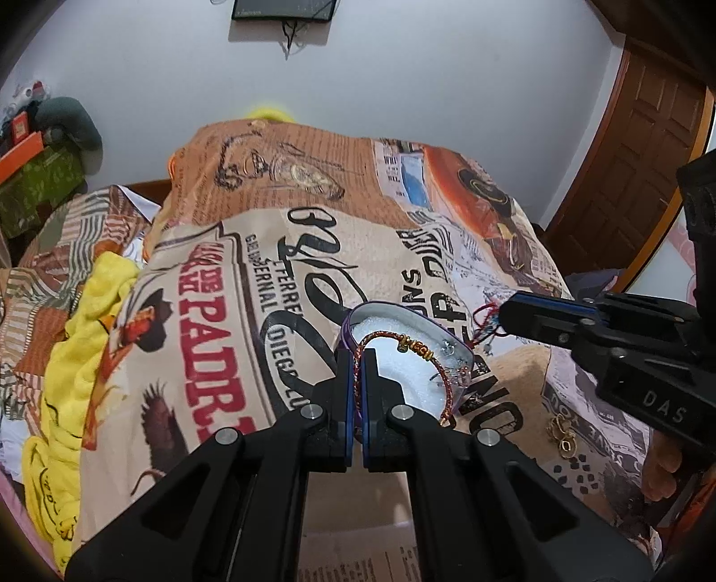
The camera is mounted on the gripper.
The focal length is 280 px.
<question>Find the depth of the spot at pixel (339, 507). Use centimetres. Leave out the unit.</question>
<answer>11.9</answer>
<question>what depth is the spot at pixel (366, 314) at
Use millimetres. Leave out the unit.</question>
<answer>205</answer>
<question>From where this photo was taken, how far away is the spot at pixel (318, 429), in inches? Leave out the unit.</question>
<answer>3.0</answer>
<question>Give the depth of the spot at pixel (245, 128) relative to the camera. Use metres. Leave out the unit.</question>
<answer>0.446</answer>
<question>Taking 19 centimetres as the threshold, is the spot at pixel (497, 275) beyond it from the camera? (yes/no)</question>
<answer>Yes</answer>
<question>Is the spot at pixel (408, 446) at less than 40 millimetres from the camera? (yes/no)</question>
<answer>No</answer>
